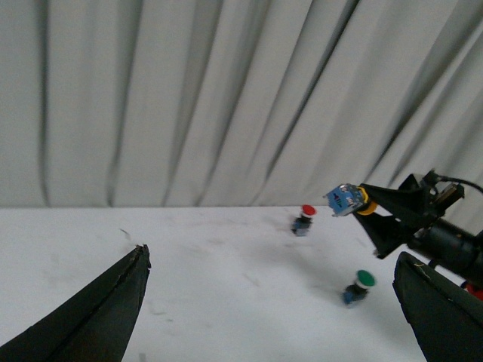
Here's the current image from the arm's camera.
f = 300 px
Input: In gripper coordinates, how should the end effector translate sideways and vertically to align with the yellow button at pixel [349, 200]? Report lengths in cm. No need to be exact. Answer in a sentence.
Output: To center the yellow button at pixel [349, 200] on the tool axis, the gripper moves 12 cm right and 13 cm down.
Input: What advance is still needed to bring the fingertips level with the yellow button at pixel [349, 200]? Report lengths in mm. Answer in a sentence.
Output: The forward distance from the fingertips along the approach axis to the yellow button at pixel [349, 200] is 223 mm.
